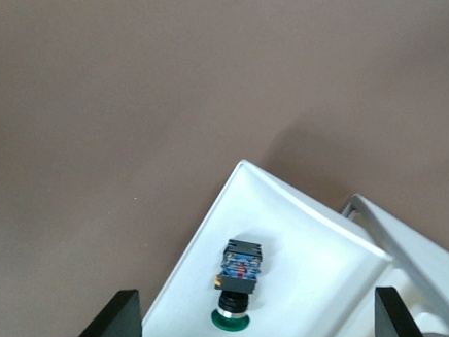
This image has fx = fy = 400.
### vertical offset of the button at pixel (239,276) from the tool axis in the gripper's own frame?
down by 7.9 cm

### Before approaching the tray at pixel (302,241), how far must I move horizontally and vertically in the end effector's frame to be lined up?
right by 3.1 cm and down by 5.6 cm

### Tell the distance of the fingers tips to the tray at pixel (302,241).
roughly 23.2 cm

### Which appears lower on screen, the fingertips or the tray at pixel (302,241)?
the fingertips

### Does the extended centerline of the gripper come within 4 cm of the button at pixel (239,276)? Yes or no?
no

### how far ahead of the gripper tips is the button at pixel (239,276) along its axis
roughly 19.4 cm

